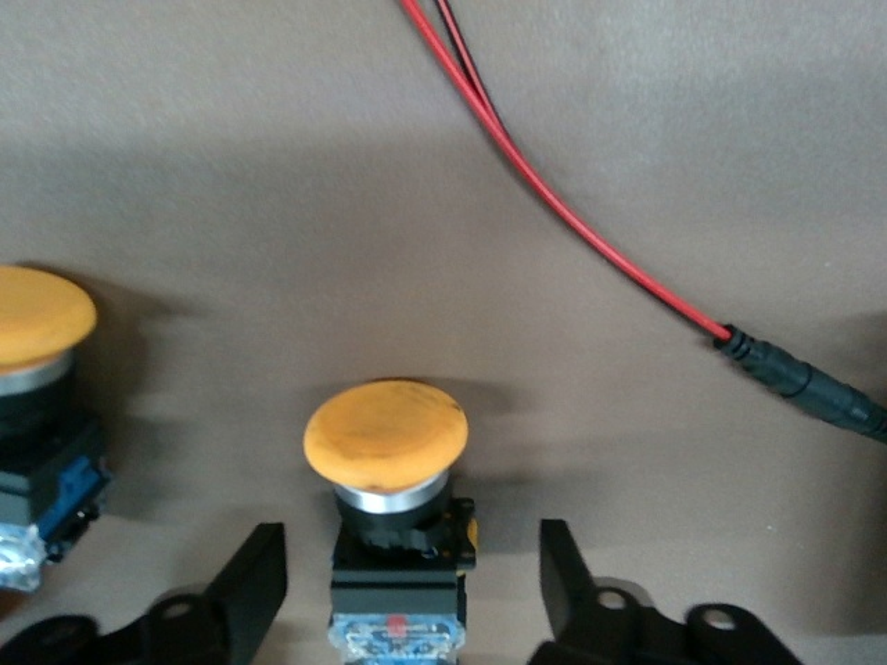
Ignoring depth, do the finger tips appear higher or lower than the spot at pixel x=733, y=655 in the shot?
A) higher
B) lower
A) higher

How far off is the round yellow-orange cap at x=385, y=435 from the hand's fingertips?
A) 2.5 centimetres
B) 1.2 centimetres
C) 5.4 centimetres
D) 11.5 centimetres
C) 5.4 centimetres

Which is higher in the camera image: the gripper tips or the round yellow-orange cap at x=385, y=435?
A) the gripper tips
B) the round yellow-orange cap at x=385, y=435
B) the round yellow-orange cap at x=385, y=435

